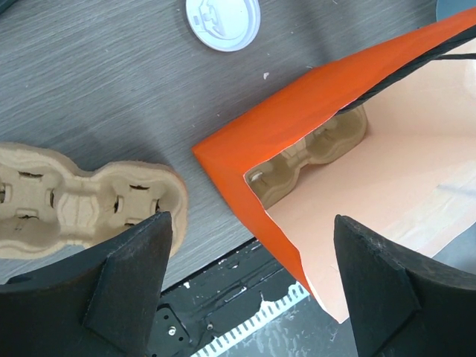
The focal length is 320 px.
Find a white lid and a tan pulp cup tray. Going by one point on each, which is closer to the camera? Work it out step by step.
White lid: pixel (223, 20), depth ≈ 39.0 cm
Tan pulp cup tray: pixel (26, 204), depth ≈ 33.5 cm
Compare the depths: 33.5 < 39.0
Answer: tan pulp cup tray
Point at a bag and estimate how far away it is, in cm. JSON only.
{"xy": [453, 122], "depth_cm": 29.6}
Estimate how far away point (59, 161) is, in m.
0.30
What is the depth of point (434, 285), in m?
0.07
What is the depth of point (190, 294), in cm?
44.3
